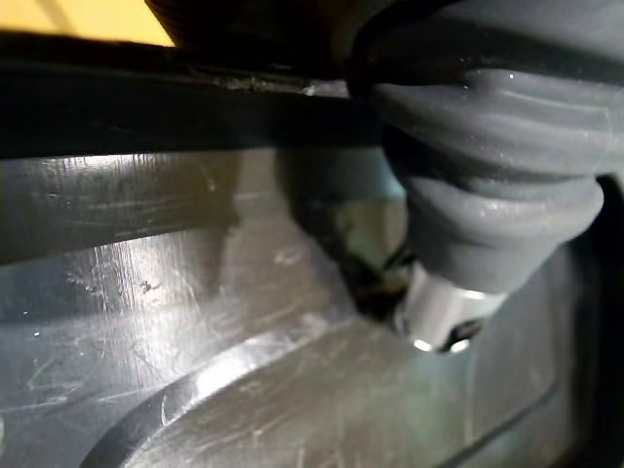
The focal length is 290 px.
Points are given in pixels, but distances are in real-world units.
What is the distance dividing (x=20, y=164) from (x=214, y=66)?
0.193ft

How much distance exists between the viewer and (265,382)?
0.430 feet

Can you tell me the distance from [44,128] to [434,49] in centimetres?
9.6

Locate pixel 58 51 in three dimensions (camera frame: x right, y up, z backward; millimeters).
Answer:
(-68, 49, -76)

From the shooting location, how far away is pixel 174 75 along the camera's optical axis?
3.38 inches

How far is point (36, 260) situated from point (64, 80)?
4.7cm

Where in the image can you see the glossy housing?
(146, 332)

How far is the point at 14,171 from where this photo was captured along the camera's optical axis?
2.91 inches

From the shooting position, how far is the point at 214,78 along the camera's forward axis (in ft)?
0.297

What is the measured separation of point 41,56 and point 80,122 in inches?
0.68

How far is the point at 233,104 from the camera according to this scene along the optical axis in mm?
95

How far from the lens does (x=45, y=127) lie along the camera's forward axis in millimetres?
75

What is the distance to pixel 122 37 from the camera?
0.090 m

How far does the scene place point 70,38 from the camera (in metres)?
0.080

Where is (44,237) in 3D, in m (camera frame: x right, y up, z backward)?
(-0.073, 0.001, -0.078)
